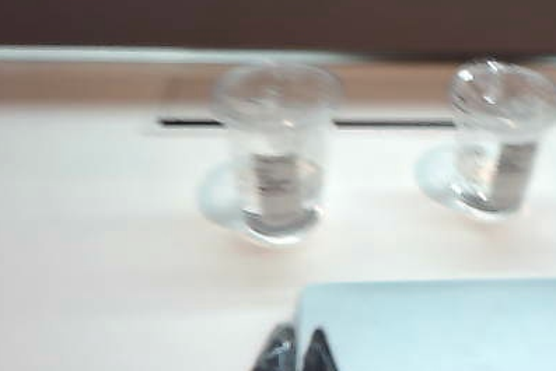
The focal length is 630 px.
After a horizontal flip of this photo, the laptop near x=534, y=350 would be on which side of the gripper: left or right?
Left
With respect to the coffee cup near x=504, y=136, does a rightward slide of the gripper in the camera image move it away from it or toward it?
Toward it
